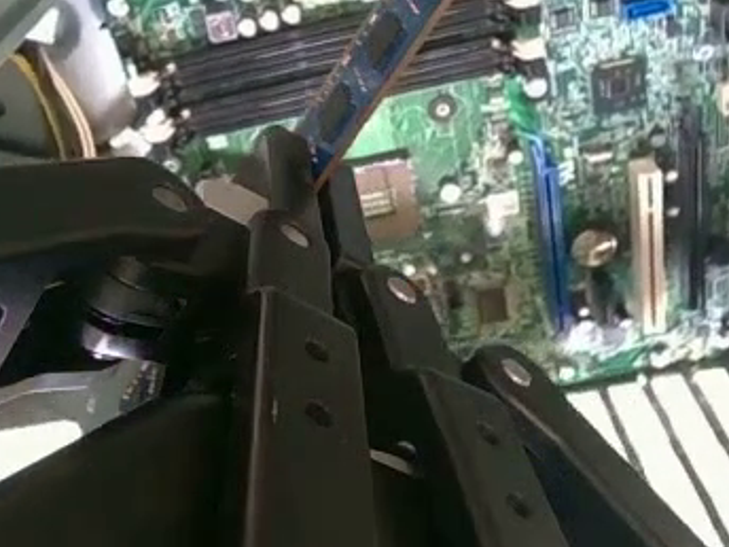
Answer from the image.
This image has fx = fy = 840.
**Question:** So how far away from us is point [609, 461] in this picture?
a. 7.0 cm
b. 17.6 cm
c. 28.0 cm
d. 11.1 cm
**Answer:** d.

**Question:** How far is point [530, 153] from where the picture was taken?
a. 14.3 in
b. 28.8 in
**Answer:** a.

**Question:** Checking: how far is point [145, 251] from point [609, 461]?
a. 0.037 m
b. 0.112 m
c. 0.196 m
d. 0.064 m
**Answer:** d.

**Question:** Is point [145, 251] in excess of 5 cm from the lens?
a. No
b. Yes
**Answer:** b.

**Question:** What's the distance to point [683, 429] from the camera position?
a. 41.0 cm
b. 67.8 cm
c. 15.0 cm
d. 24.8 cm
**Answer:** a.

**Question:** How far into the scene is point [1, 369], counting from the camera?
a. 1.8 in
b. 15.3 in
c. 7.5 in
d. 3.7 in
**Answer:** d.

